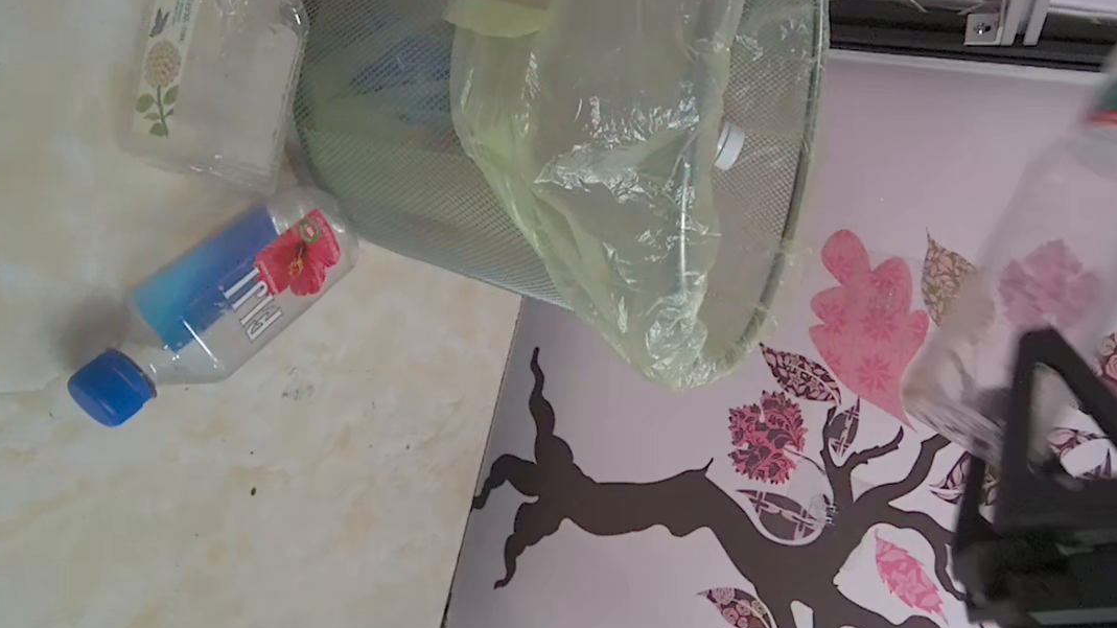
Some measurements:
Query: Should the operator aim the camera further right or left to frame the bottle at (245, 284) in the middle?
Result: left
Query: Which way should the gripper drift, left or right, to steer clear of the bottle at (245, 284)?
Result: right
